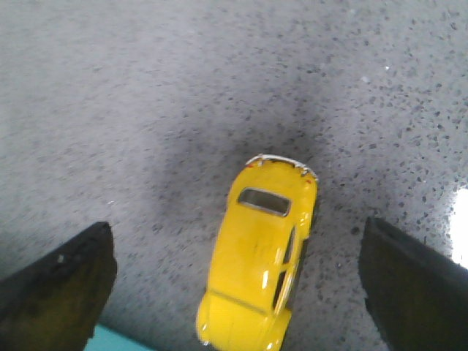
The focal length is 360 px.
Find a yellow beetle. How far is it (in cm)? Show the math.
Location: (244, 314)
Edges: (216, 244), (298, 265)
Apparent span = sqrt((298 - 216)**2 + (265 - 244)**2) = 85 px
Physical span ~ 4.3 cm
Distance from the camera = focal length * physical span / apparent span = 360 * 4.3 / 85 = 18.2 cm
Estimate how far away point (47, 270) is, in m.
0.081
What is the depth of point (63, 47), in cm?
26.6
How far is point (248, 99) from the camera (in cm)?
21.4
